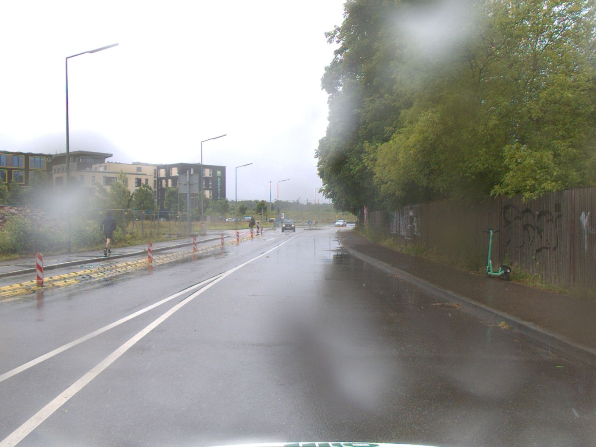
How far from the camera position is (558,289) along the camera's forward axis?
12.1 meters

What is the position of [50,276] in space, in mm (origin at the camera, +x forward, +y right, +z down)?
(13484, -5536, 1144)

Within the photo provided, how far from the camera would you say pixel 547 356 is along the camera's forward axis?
7002 millimetres

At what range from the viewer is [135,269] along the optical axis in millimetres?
19930

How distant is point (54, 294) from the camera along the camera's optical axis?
13.5 m

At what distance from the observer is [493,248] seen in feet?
49.6

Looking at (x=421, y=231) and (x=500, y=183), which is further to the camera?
(x=421, y=231)

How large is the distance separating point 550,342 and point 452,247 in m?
13.5

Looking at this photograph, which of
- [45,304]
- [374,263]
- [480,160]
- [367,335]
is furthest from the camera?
[374,263]

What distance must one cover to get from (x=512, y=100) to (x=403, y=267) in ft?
18.9

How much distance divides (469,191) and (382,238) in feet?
49.7

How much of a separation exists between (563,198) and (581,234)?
43.4 inches

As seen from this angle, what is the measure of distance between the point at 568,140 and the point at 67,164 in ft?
68.3

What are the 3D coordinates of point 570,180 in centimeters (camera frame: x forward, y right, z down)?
(1368, 620, -93)

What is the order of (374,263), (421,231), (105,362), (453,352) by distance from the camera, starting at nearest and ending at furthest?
(105,362) → (453,352) → (374,263) → (421,231)

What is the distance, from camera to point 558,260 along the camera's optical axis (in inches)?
518

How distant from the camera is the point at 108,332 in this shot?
7.82m

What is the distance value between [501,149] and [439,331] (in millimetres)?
8743

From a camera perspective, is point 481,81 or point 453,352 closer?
point 453,352

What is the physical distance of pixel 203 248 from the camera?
30.3m

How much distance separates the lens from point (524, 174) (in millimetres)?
13833

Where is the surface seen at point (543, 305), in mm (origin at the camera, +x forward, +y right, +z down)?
(9868, 4022, 1286)

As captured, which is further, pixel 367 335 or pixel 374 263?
pixel 374 263
